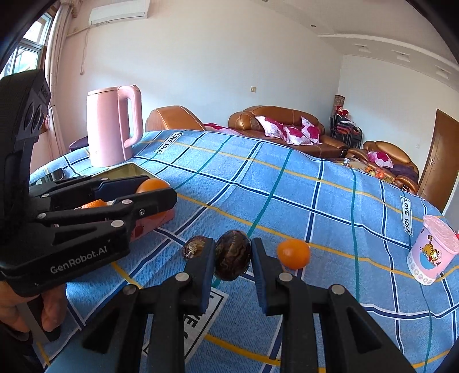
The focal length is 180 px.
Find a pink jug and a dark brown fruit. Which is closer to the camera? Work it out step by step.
Pink jug: at (107, 119), depth ≈ 33.5 cm
Dark brown fruit: at (233, 245), depth ≈ 11.8 cm
Comparison: 11.8 < 33.5
Answer: dark brown fruit
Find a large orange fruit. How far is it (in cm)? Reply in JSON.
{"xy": [294, 253], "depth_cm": 17.6}
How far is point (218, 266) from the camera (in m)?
0.114
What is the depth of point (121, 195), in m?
0.139
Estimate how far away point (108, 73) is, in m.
1.346
